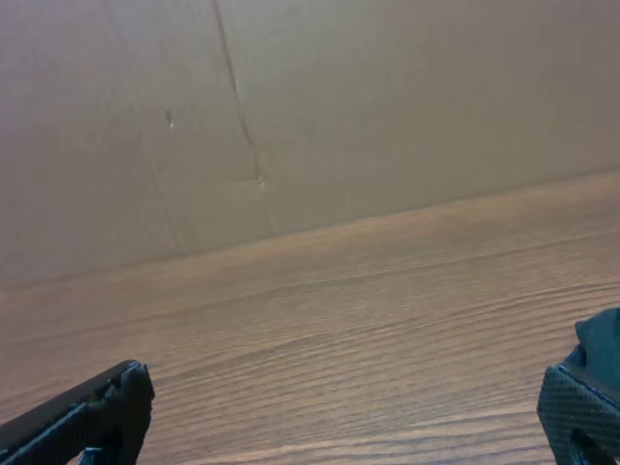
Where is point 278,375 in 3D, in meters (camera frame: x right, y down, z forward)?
(-0.027, 0.127, 0.375)

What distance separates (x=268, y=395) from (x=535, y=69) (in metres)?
0.533

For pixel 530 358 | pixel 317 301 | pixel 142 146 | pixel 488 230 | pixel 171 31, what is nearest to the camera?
pixel 530 358

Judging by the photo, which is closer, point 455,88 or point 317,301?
point 317,301

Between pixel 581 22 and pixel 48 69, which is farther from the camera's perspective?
pixel 48 69

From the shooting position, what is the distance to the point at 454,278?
44.0 centimetres

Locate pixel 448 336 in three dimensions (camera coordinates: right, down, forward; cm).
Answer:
(12.4, 9.2, 36.3)

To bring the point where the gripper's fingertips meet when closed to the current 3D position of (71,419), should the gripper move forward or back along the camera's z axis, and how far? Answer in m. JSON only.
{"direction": "back", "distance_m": 0.022}

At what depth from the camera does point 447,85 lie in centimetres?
56.1

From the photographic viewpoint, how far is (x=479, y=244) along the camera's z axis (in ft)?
1.598

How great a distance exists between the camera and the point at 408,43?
54.4 cm

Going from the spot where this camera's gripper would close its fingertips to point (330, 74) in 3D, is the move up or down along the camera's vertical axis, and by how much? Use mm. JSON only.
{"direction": "up", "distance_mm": 248}

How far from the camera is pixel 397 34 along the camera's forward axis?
0.541 meters

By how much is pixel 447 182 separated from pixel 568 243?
207 millimetres

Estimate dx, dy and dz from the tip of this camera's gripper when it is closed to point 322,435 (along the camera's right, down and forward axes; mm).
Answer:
(2, 114, 211)

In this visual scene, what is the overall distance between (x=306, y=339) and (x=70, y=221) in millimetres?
454

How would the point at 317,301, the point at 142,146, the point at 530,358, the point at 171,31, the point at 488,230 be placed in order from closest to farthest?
the point at 530,358, the point at 317,301, the point at 488,230, the point at 171,31, the point at 142,146

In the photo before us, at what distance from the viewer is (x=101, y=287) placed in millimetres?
639

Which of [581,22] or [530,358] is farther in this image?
[581,22]

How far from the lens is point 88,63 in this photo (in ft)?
1.882

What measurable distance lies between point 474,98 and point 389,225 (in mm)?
213

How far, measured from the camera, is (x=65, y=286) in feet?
2.204

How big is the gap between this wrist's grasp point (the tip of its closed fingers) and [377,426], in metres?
0.234

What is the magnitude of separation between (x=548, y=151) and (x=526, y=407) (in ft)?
1.437

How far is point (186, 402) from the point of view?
37.3 cm

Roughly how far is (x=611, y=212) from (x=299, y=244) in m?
0.405

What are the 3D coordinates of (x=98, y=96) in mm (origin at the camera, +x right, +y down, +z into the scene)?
(-284, -185, 589)
